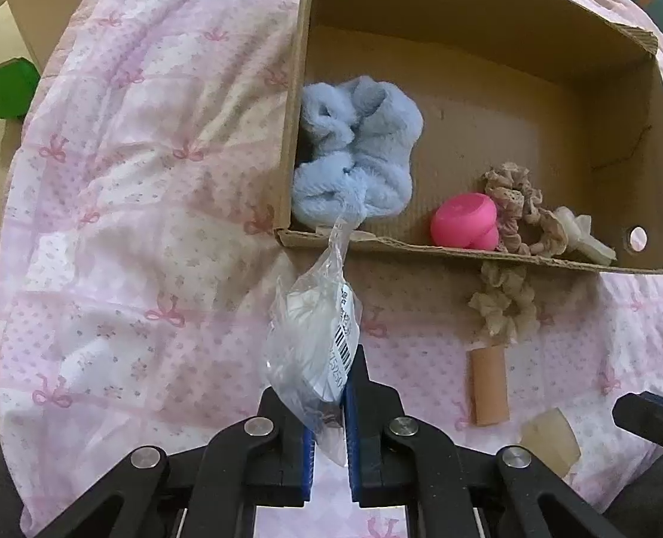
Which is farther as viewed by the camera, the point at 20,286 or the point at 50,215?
the point at 50,215

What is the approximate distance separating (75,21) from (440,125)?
35.0 cm

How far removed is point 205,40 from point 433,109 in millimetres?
207

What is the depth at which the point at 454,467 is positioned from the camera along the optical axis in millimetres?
66

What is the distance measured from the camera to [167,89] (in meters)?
0.246

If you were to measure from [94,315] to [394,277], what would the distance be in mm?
185

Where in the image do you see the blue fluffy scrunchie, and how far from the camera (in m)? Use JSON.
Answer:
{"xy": [356, 156], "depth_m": 0.202}

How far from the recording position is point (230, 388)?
187 millimetres

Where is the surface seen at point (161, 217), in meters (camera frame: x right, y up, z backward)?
(-0.103, 0.031, -0.204)

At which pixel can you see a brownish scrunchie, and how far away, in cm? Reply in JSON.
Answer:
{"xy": [515, 203], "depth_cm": 23.3}

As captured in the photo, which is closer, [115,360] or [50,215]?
[115,360]

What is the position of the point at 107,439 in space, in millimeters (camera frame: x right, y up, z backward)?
(-124, -96, -162)

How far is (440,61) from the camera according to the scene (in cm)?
25.2

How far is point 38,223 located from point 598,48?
1.499 ft

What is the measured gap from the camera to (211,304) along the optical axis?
0.198m

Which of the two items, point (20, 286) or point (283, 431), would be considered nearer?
point (283, 431)

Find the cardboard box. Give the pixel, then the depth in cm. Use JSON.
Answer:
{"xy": [625, 102], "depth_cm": 21.7}

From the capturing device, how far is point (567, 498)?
0.164 ft

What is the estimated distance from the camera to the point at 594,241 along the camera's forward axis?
236 millimetres

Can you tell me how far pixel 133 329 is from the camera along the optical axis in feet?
0.618

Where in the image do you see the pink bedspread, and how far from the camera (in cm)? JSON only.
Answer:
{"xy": [141, 186], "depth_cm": 22.0}

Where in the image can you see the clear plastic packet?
(315,341)
